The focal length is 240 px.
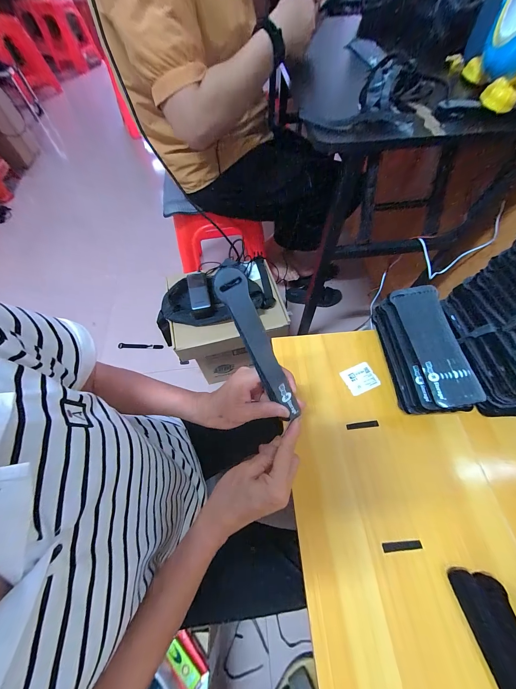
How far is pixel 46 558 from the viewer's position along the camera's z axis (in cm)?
15.7

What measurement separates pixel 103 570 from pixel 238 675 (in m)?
0.768

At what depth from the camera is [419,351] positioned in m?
0.380

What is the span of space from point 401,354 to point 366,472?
0.201 metres

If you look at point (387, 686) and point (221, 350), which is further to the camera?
point (221, 350)

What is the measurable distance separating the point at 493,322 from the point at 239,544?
58.4 centimetres

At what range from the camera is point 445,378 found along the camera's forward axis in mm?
356

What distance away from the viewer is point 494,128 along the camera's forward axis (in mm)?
435

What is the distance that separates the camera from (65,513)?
7.05 inches

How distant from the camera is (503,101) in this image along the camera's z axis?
15.44 inches

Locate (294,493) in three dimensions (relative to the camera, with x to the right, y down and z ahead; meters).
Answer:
(0.055, 0.224, 0.365)

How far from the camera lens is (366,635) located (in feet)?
0.972

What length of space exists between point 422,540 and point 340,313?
95.1 centimetres

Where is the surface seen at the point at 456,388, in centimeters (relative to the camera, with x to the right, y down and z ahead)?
(28.5, 6.2, 34.9)

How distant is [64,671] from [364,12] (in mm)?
1464

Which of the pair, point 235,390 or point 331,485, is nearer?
point 235,390

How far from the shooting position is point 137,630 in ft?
0.728

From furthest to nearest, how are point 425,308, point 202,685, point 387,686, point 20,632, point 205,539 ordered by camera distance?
point 202,685
point 425,308
point 387,686
point 205,539
point 20,632

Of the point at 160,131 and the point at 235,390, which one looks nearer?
the point at 235,390

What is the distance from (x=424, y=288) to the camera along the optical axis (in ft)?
1.398

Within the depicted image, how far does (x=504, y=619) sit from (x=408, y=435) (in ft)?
0.718

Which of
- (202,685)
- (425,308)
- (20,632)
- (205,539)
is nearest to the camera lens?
(20,632)

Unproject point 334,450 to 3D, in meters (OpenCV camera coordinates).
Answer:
(0.124, 0.172, 0.394)
